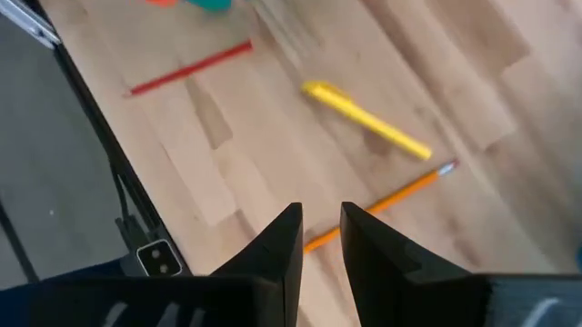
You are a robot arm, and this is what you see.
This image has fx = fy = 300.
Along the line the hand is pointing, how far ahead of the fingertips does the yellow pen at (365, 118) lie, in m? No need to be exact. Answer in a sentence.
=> The remaining forward travel before the fingers are even with the yellow pen at (365, 118) is 0.18 m.
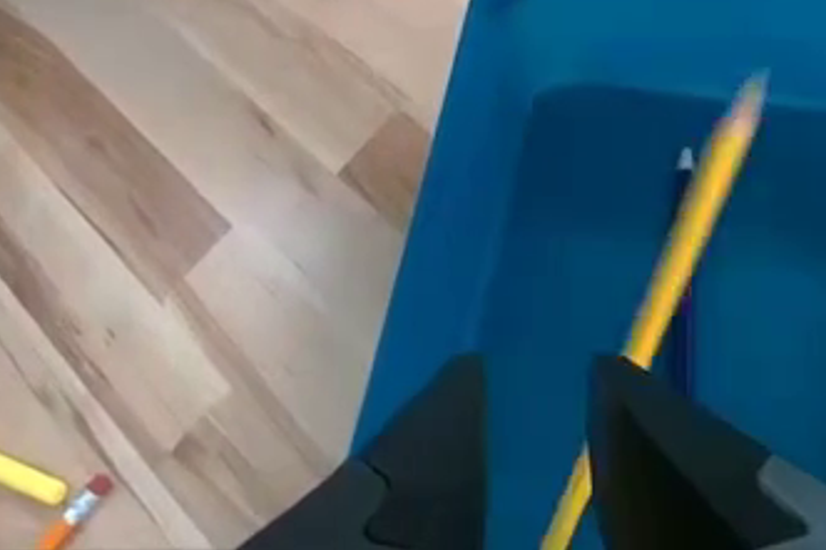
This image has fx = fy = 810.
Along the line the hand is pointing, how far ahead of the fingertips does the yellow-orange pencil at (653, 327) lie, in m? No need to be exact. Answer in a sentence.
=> The remaining forward travel before the fingers are even with the yellow-orange pencil at (653, 327) is 0.16 m.
